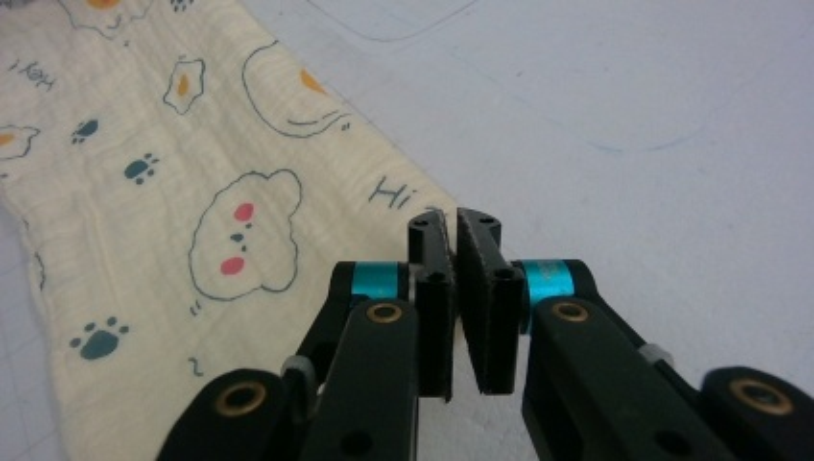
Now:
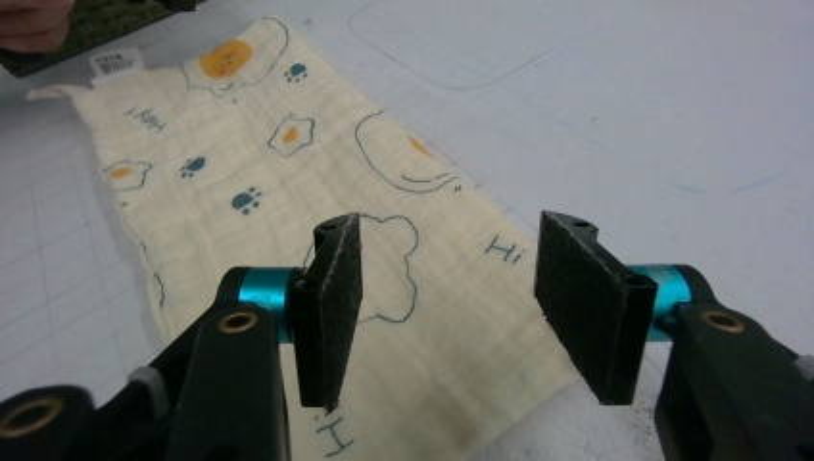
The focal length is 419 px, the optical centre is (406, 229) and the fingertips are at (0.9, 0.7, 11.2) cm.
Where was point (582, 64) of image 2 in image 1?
[514, 12]
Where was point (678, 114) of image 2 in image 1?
[606, 68]
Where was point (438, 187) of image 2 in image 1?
[325, 127]
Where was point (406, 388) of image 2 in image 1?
[278, 361]
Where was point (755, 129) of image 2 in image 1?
[679, 85]
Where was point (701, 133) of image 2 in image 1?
[626, 89]
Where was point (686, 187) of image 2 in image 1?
[604, 147]
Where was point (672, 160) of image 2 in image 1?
[594, 118]
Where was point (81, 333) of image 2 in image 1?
out of view
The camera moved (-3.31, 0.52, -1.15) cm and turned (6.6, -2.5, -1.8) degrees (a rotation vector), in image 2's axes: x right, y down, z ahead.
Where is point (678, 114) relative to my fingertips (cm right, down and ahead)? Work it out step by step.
Match in image 1: (606, 68)
Lens distortion: small
Corrected for the turn = (606, 68) rotated by (-6.6, 2.5, 1.8) degrees = (625, 125)
Disparity in x = 625 − 678 = -53 px
Pixels from centre = 625 − 406 = 219 px
Depth = (focal length × move right − pixels from centre × move ahead) ÷ disparity = (419 × (-3.31) − 219 × (-1.15)) ÷ (-53) = (-1386.89 − (-251.85)) ÷ (-53) = -1135.04 ÷ (-53) = 21.4 cm
Right of the camera ≈ 14.0 cm
Down from the camera ≈ -6.0 cm
Offset = (right, down, depth) − fingertips = (14.0, -6.0, 21.4) − (0.9, 0.7, 11.2) = (13.1, -6.7, 10.2) cm
Between the fingers? no
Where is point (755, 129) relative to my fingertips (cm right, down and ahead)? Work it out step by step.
Match in image 1: (679, 85)
Lens distortion: small
Corrected for the turn = (679, 85) rotated by (-6.6, 2.5, 1.8) degrees = (700, 143)
Disparity in x = 700 − 755 = -55 px
Pixels from centre = 700 − 406 = 294 px
Depth = (focal length × move right − pixels from centre × move ahead) ÷ disparity = (419 × (-3.31) − 294 × (-1.15)) ÷ (-55) = (-1386.89 − (-338.1)) ÷ (-55) = -1048.79 ÷ (-55) = 19.1 cm
Right of the camera ≈ 16.1 cm
Down from the camera ≈ -4.6 cm
Offset = (right, down, depth) − fingertips = (16.1, -4.6, 19.1) − (0.9, 0.7, 11.2) = (15.2, -5.3, 7.9) cm
Between the fingers? no
